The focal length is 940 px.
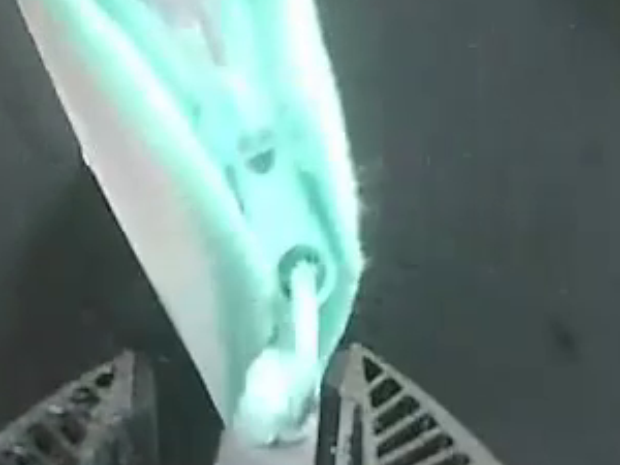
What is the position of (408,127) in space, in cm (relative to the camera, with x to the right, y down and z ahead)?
(4.0, -4.3, 39.1)

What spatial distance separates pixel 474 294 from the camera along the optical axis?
367 millimetres

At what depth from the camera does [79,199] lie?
31.3 centimetres

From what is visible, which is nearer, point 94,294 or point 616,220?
point 94,294

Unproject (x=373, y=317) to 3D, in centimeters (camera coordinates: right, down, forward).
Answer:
(2.3, 3.1, 34.4)

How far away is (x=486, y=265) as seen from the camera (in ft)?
1.233

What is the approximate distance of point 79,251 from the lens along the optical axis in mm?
305

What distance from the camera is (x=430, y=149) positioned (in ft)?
1.280

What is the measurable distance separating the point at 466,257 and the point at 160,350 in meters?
0.134

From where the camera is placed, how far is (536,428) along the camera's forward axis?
351 millimetres

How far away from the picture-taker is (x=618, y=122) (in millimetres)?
442

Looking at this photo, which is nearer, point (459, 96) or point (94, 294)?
point (94, 294)

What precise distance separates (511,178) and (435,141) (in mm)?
37

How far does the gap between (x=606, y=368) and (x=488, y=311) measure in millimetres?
53

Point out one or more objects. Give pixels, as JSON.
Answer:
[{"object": "slider", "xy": [298, 269]}]

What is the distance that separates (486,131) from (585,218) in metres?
0.055

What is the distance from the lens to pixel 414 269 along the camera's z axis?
36.1cm
